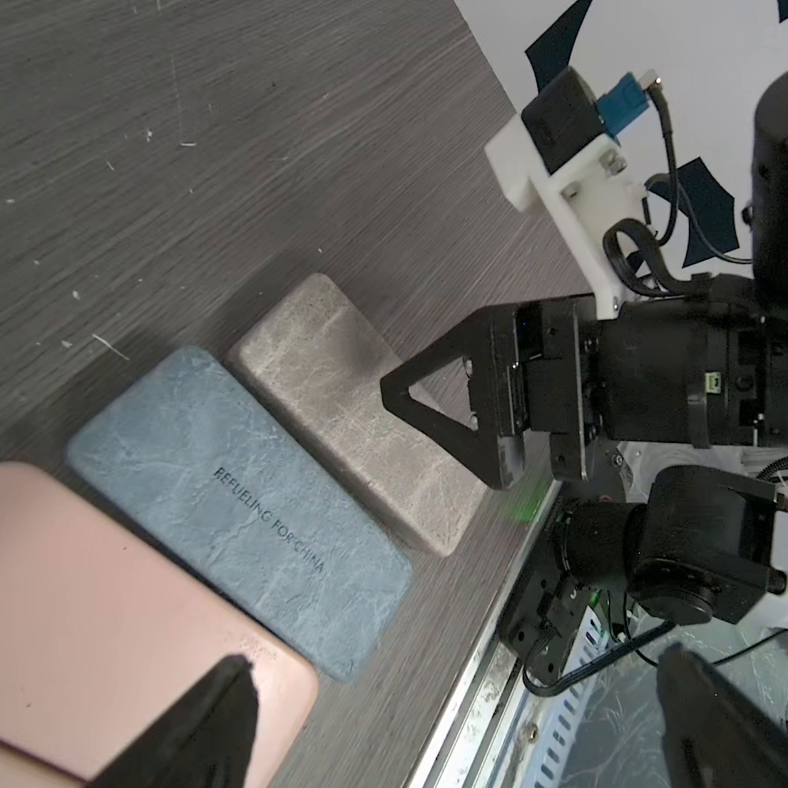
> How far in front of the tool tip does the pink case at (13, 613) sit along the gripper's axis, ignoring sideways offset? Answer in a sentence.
The axial distance from the jaws to the pink case at (13, 613) is 2.2 in.
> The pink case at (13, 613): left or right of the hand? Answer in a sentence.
In this image, the pink case at (13, 613) sits on the gripper's left.
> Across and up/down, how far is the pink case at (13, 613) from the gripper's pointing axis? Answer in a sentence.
The in-plane displacement from the gripper axis to the pink case at (13, 613) amounts to 5.9 in to the left and 1.7 in down.
